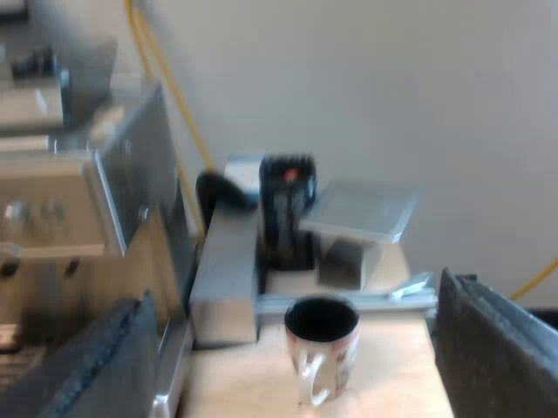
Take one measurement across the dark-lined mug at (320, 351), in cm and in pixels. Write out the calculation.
Physical size ≈ 7.1 cm
Edge pixels: (289, 351), (356, 351)
Apparent size = 356 − 289 = 67 px
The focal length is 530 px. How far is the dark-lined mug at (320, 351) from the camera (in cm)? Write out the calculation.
Distance = focal length × physical size ÷ apparent size = 530 × 7.1 ÷ 67 = 56.2 cm
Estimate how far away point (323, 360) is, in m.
0.55
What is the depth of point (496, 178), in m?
1.21
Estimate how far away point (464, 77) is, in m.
1.07
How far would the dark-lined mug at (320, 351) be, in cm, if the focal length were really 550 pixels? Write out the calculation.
Distance = focal length × physical size ÷ apparent size = 550 × 7.1 ÷ 67 = 58.3 cm
